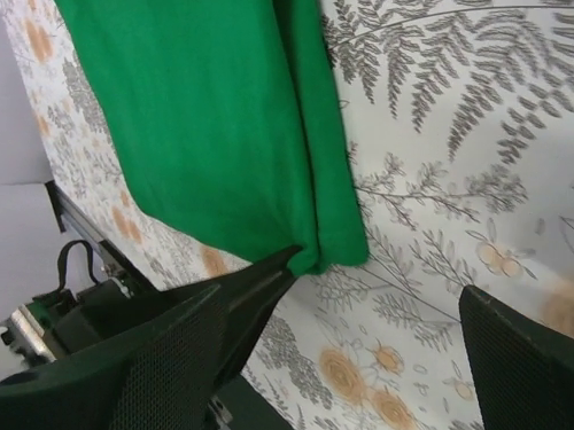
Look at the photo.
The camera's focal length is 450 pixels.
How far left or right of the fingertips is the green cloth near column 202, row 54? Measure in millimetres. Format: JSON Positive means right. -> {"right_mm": -71}
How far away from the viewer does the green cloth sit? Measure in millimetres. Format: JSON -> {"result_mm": 223}
